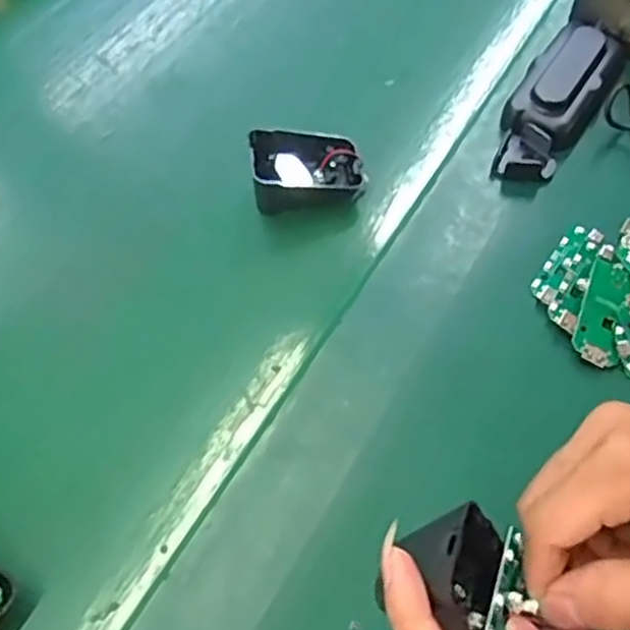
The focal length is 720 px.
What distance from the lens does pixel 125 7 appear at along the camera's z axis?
0.561 meters

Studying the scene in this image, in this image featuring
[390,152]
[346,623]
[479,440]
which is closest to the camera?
[346,623]

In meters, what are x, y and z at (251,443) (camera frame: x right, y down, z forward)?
(-0.031, 0.067, 0.392)

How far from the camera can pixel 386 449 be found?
0.378 metres

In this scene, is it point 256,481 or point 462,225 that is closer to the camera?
point 256,481

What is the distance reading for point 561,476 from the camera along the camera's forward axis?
10.58 inches

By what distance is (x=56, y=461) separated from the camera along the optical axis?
52.3cm

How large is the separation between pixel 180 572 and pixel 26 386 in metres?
0.232

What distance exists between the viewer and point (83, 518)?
519mm

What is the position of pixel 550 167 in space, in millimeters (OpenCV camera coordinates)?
(154, -96, 452)

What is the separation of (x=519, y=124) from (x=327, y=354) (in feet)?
0.663

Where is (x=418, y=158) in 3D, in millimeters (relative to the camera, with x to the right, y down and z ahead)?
(71, -105, 474)

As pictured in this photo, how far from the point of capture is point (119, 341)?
1.773 feet

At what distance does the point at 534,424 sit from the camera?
385 mm

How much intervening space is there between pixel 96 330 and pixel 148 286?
1.84 inches

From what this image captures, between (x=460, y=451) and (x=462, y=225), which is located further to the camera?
(x=462, y=225)

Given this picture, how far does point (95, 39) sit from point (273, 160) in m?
0.201

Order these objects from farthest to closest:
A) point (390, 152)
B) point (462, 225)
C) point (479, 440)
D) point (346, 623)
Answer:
point (390, 152) > point (462, 225) > point (479, 440) > point (346, 623)

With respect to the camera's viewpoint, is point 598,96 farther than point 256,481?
Yes

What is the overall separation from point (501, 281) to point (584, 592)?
7.89 inches

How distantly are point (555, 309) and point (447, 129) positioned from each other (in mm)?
155

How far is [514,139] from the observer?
1.514 ft

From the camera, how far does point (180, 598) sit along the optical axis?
13.60 inches
